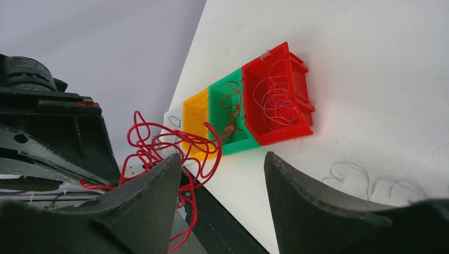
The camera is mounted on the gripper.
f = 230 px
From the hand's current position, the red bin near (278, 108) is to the right.
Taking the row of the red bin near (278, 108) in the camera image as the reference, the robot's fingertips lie below it.
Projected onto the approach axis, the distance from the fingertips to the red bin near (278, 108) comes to 27.4 centimetres.
